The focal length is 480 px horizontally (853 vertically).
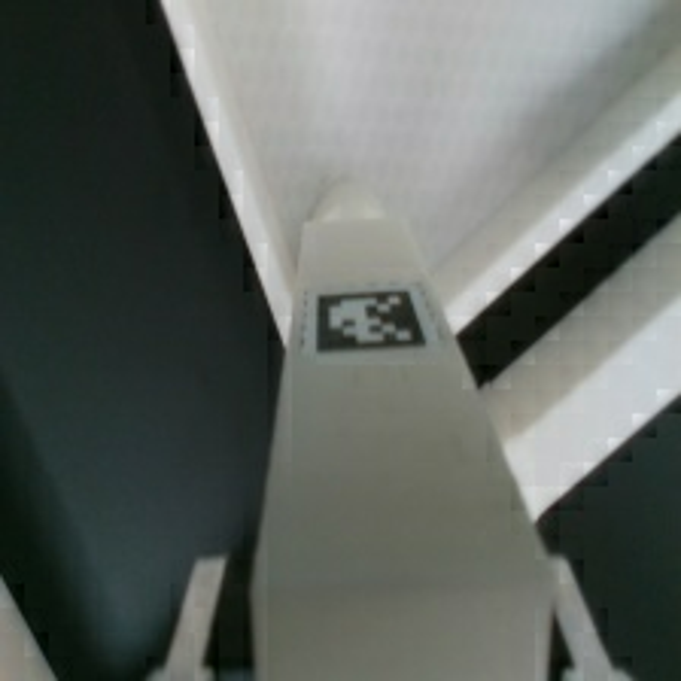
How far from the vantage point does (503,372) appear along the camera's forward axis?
18.8 cm

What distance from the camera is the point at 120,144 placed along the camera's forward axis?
6.81 inches

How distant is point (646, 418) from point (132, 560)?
20.2cm

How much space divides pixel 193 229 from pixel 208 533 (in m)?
0.073

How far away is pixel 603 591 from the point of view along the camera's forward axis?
217 mm

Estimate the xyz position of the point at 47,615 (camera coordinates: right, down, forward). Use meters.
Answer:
(-0.128, 0.068, 0.207)

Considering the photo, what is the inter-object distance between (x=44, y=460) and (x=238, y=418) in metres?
0.079

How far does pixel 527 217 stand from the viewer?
0.579 ft

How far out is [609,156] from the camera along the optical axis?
173 mm

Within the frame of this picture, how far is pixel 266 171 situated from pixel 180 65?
0.035 meters

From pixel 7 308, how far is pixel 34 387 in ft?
0.064

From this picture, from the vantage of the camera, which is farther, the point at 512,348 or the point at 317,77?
the point at 512,348

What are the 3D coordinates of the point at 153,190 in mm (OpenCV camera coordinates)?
(-70, -30, 177)

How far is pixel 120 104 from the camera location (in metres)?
0.171

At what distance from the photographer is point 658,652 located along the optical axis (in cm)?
22.3

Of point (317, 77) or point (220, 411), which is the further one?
point (220, 411)

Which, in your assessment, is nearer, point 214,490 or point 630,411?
point 630,411

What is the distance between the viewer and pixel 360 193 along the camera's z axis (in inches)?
6.91

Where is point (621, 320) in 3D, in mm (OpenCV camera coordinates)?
(97, -3, 169)

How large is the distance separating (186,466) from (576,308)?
15.7 centimetres

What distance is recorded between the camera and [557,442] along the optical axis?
17.0 centimetres
